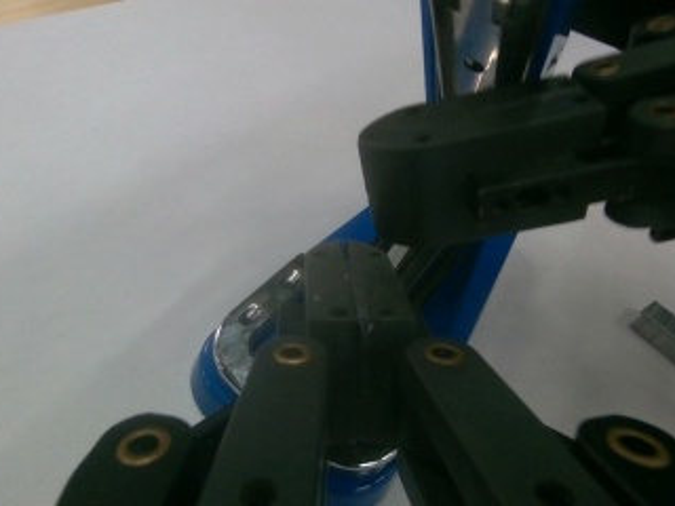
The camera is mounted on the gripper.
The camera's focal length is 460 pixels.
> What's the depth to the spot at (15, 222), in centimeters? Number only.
13
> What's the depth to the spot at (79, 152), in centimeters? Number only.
16
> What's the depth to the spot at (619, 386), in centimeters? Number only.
16
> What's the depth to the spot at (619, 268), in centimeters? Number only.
21
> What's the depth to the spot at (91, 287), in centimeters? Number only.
13
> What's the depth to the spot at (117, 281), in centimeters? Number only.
13
